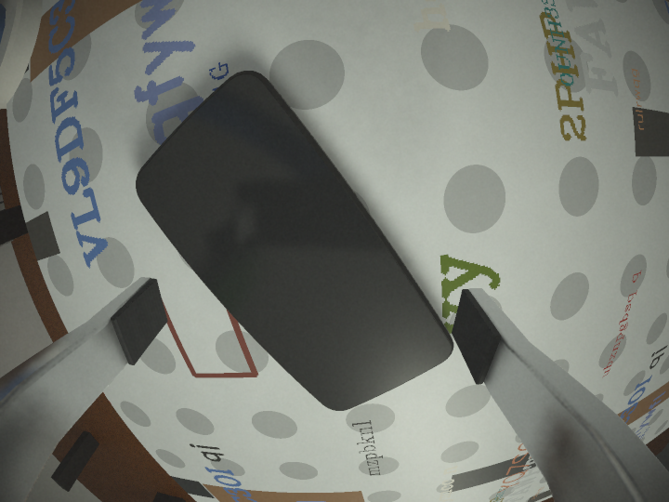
- How far off is the phone at pixel (290, 246) from whoever took this picture? (Unit: millimeters) Number only.
= 113
- How far is the spot at (356, 78) from me, looking through this camera? (Unit: millimeters) Number only.
= 99
- So how far away from us is the spot at (314, 114) in this picture? (Unit: millimeters) Number only.
= 104
